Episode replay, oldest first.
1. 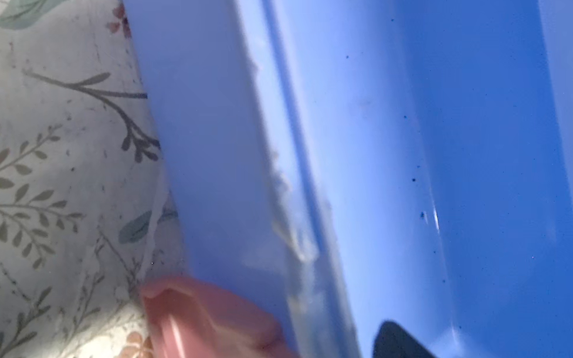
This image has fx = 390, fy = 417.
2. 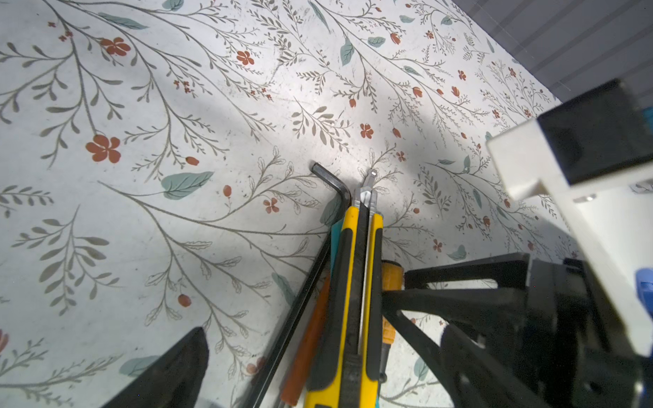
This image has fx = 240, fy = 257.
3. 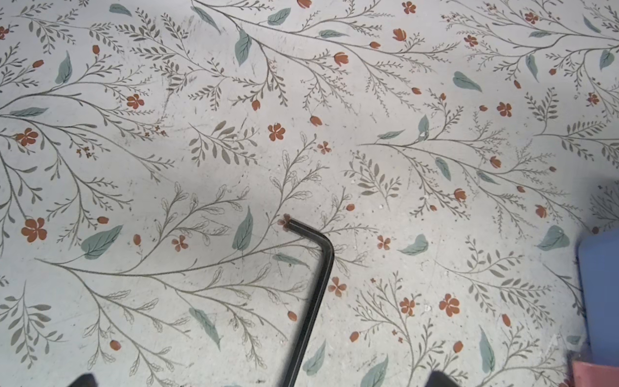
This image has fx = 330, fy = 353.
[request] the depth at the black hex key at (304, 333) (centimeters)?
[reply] approximately 24.7 cm
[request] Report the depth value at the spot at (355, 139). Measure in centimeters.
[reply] approximately 31.7 cm
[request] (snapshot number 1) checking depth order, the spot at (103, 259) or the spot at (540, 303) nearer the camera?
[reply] the spot at (103, 259)
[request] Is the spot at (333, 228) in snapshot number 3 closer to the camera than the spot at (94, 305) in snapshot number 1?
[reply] no
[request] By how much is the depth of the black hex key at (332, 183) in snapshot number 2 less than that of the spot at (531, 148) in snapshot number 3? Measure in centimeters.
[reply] 15.6 cm
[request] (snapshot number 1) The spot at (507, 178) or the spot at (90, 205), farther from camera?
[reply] the spot at (507, 178)
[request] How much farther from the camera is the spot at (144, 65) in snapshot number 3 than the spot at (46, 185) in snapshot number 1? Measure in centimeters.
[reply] 18.5 cm
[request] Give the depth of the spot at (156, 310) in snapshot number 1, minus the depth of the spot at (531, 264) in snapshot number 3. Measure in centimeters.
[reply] -19.4 cm
